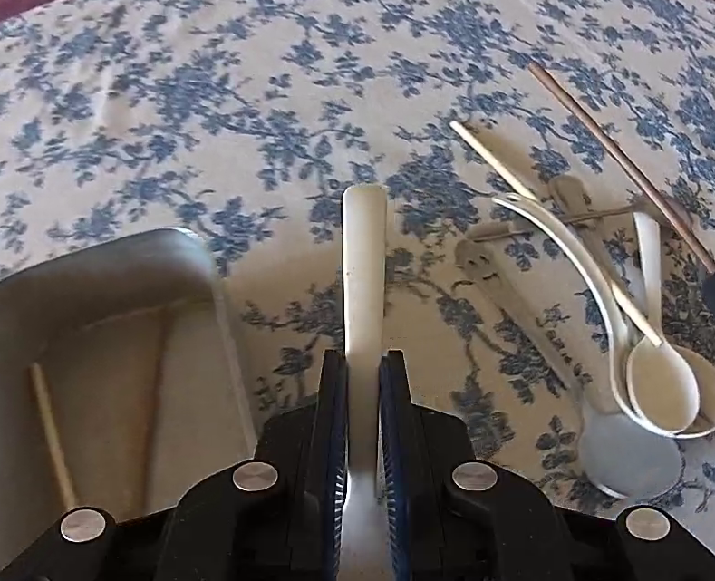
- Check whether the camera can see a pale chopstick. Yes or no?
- yes
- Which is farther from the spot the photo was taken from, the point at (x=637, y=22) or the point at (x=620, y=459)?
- The point at (x=637, y=22) is further away.
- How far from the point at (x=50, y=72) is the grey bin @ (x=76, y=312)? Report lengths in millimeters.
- About 304 mm.
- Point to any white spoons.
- (x=665, y=384)
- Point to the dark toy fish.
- This photo doesn't show any dark toy fish.
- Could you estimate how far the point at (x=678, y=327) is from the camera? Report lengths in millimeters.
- Roughly 251 mm.
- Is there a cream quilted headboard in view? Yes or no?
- no
